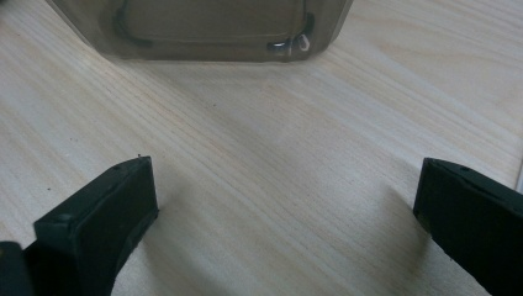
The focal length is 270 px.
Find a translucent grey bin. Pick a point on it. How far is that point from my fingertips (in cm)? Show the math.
Where the fingertips would meet: at (282, 163), depth ≈ 11.2 cm
Translucent grey bin: at (199, 30), depth ≈ 14.1 cm
Forward = object depth − fingertip depth = 14.1 − 11.2 = 2.9 cm
Right of the fingertips ≈ -4.1 cm
Down from the fingertips ≈ -6.8 cm
Total distance = √(forward² + right² + down²) = √(2.9² + (-4.1)² + (-6.8)²) = 8.5 cm
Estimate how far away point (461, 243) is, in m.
0.070
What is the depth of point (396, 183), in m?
0.103
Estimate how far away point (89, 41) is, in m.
0.137
